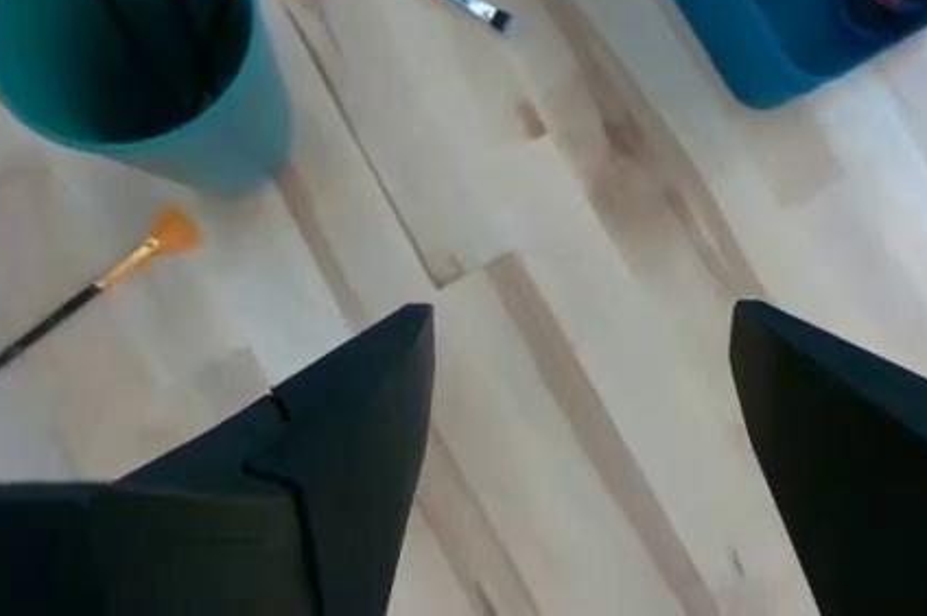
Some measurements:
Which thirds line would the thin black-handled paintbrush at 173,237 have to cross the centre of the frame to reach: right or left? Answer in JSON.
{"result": "right"}
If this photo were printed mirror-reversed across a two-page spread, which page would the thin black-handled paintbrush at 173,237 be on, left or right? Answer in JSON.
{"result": "right"}
